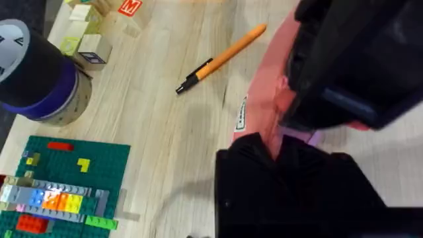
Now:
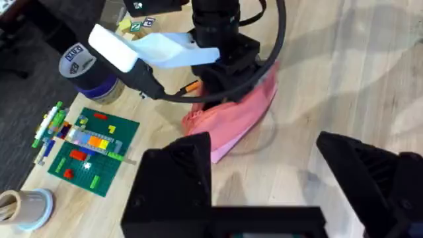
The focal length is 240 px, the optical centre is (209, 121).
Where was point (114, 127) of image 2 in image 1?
[87, 161]
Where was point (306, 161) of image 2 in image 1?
out of view
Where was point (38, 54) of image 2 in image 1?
out of view
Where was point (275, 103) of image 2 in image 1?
hidden
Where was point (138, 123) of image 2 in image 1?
[127, 147]
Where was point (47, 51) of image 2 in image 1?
out of view
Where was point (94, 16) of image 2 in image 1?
[37, 19]
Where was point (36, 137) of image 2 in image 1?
out of view
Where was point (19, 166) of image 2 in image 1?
out of view
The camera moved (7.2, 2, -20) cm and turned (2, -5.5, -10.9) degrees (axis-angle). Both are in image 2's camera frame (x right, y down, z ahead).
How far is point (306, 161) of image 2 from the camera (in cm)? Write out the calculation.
Match in image 1: out of view, so can't triangulate
Depth ≈ 40.2 cm
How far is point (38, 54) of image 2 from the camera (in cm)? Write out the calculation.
Match in image 1: out of view, so can't triangulate
Depth ≈ 210.2 cm
